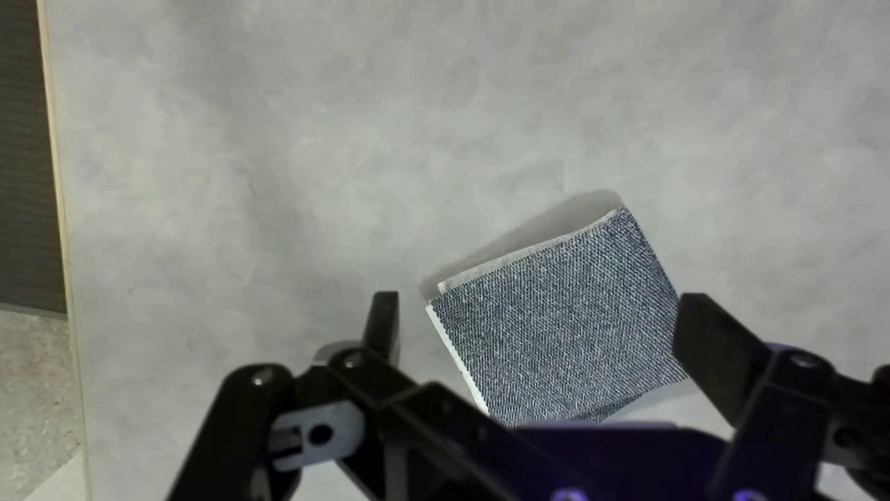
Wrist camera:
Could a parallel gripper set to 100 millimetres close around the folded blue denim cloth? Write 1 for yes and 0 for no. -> 0
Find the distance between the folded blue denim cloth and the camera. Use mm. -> 478 millimetres.
